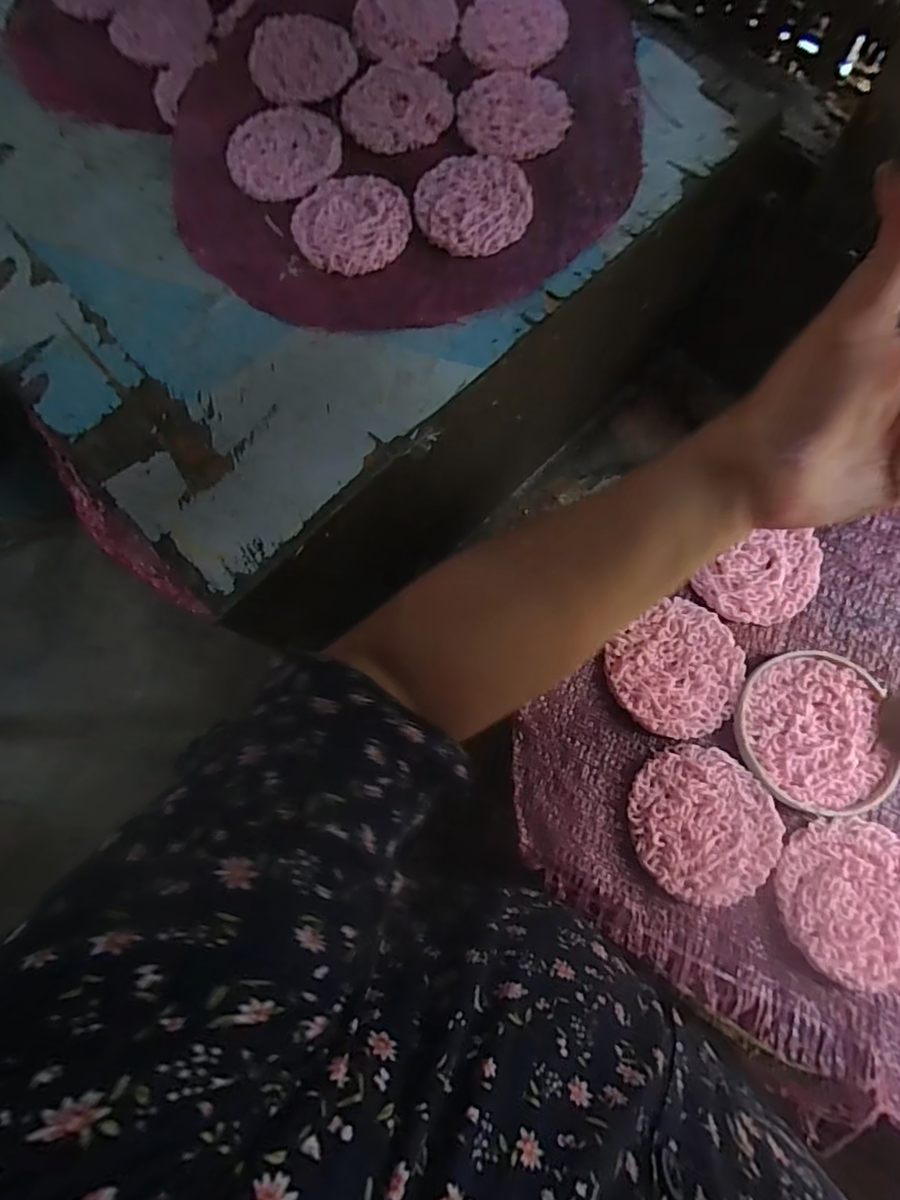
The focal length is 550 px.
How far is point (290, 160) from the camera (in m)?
0.392
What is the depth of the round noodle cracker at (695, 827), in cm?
29.6
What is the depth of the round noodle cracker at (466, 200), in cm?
37.1
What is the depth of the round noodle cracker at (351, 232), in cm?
37.4
